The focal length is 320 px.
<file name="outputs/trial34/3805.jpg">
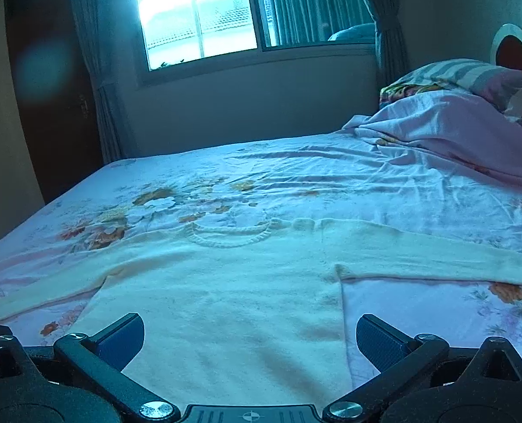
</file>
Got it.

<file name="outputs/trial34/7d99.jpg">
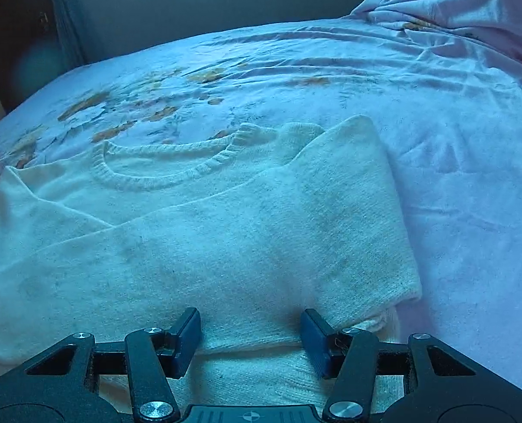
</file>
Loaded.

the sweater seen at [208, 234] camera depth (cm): 21
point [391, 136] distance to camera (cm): 27
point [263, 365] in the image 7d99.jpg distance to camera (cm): 14
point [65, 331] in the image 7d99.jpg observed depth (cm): 15
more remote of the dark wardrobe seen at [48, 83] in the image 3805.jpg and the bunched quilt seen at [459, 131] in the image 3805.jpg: dark wardrobe
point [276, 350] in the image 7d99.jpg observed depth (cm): 14
